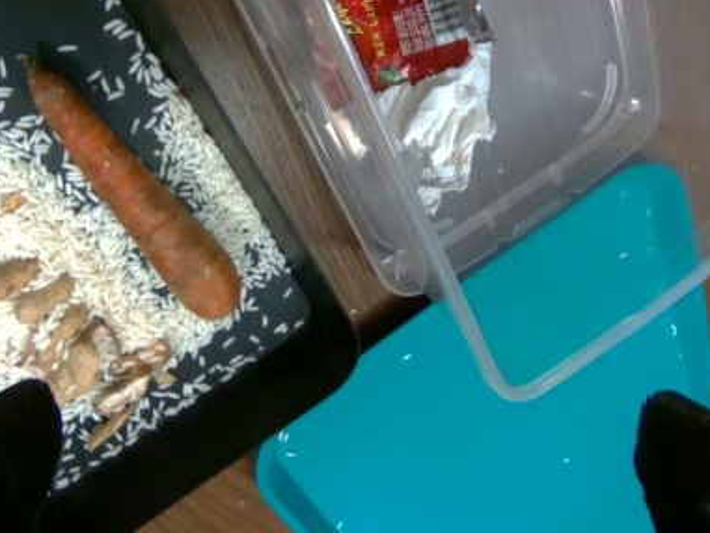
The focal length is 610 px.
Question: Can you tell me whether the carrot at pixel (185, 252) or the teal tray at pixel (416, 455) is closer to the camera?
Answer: carrot

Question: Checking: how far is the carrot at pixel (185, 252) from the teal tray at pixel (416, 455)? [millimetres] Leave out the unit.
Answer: 218

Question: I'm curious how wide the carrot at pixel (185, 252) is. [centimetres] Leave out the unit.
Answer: 2.0

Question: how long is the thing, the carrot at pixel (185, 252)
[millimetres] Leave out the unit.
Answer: 125

